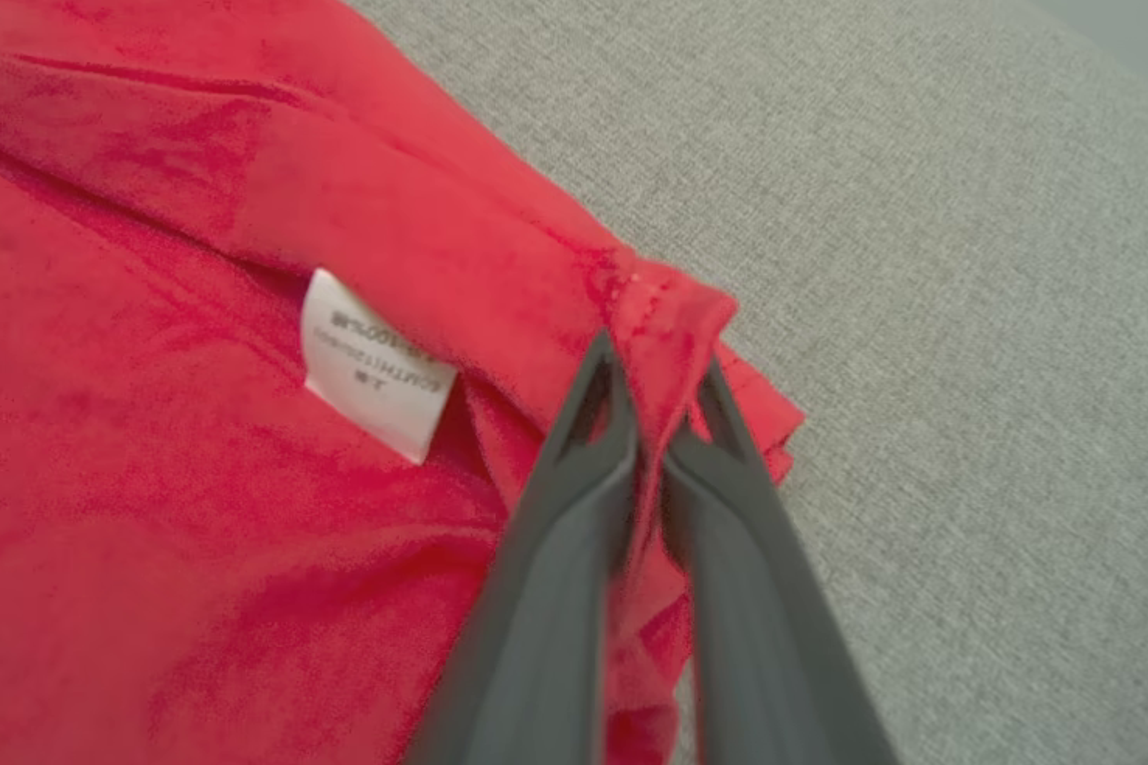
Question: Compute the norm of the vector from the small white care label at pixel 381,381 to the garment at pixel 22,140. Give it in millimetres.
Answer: 92mm

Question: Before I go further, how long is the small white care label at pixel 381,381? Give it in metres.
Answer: 0.029m

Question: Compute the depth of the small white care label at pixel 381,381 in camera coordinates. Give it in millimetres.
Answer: 131mm

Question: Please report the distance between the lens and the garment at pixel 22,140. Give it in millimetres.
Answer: 149mm

